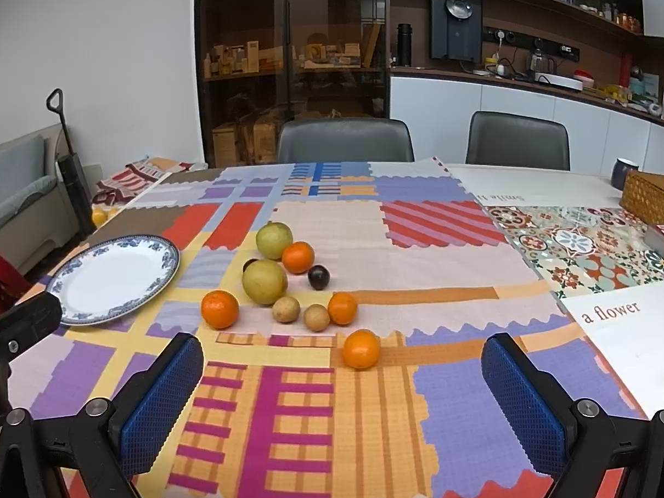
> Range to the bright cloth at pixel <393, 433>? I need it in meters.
0.226m
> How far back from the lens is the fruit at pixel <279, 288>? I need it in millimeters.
351mm
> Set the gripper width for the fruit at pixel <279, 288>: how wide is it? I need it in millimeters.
50mm
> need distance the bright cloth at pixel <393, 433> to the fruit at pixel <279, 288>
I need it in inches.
7.5in
